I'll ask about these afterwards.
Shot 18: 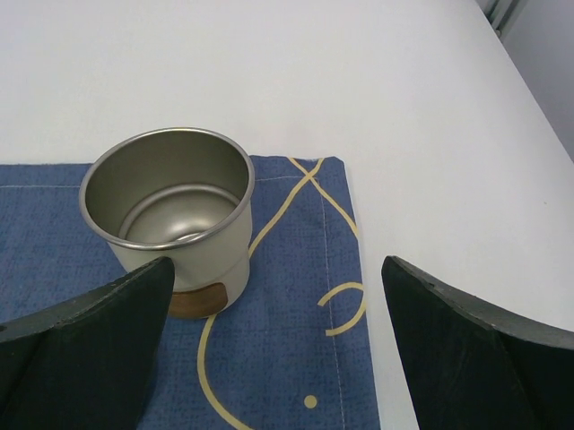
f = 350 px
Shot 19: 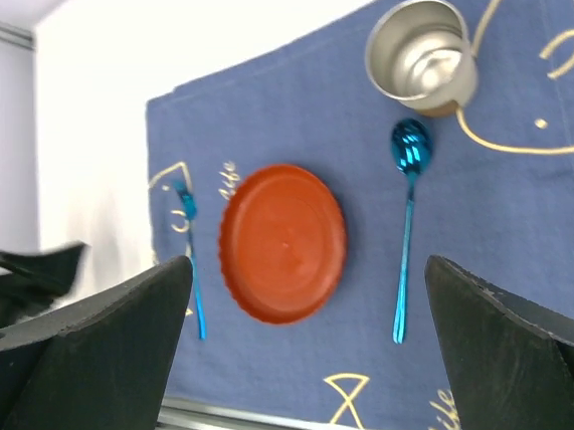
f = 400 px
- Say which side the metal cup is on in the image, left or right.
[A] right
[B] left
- [A]
